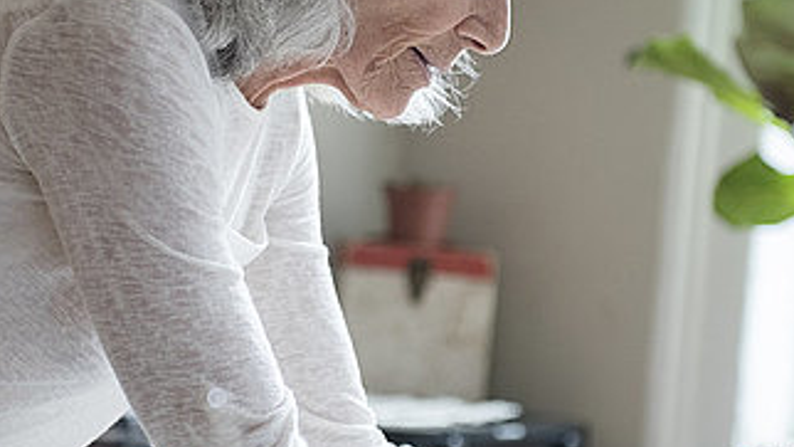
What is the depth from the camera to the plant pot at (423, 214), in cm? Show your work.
Opposite edges: (384, 200), (453, 200)
Real size across the line of sight ≈ 11.3 cm
Size in pixels = 453 − 384 = 69 px
Focal length ≈ 1860 px
Distance from the camera = focal length × real size / size in pixels = 1860 × 11.3 / 69 = 304.6 cm
